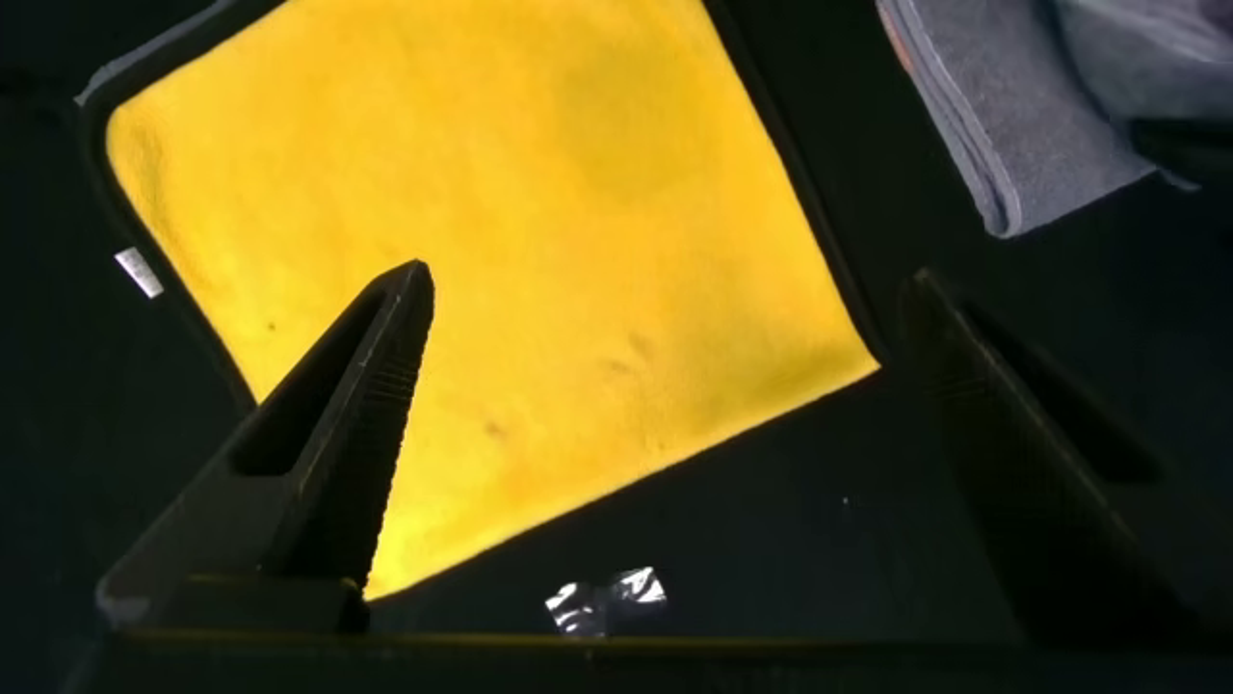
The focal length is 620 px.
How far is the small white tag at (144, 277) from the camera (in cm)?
29.9
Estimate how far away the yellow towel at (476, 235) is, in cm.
29.7
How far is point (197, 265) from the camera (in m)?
0.300
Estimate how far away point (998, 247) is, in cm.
28.3
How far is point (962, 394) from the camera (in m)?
0.102
